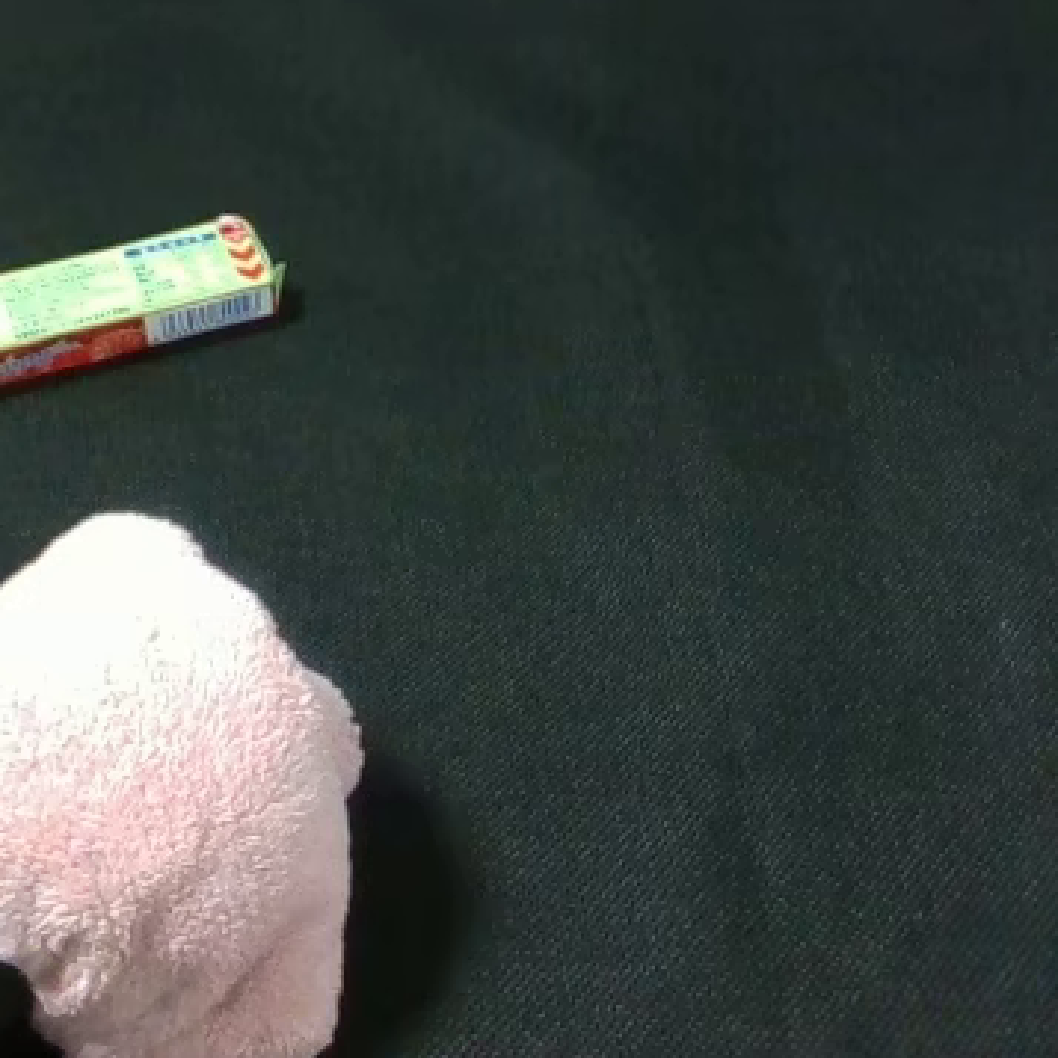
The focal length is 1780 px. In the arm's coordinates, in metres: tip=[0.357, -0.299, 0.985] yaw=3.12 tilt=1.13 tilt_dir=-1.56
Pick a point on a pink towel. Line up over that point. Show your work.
Pink towel: at (128, 769)
Where the gripper would land: below the image
Error right in the image ~ -0.083 m
Error up in the image ~ 0.121 m
Image right, in the arm's axes = (cos(yaw), sin(yaw)) = (cos(3.12), sin(3.12)) = (-1.000, 0.022)
Image up, in the arm's axes = (-sin(yaw), cos(yaw)) = (-0.022, -1.000)
Move = error right * image right + error up * image up = -0.083 * (-1.000, 0.022) + 0.121 * (-0.022, -1.000) = (0.080, -0.123) m
Goal = tip + move = (0.357, -0.299) + (0.080, -0.123) = (0.437, -0.422) m
Distance to move = sqrt(0.080**2 + (-0.123)**2) = 0.147 m
Already lined up (within 0.02 m)? 0.147 >= 0.02, so no
